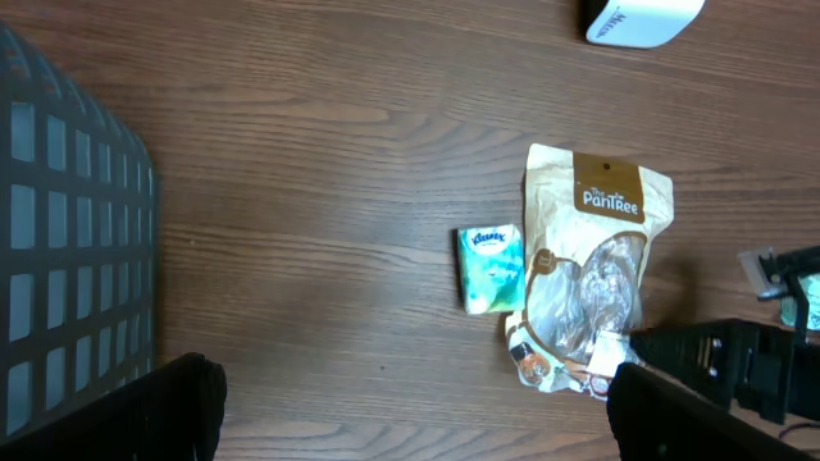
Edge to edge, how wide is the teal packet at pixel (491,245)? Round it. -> Around 5 centimeters, I'd say.
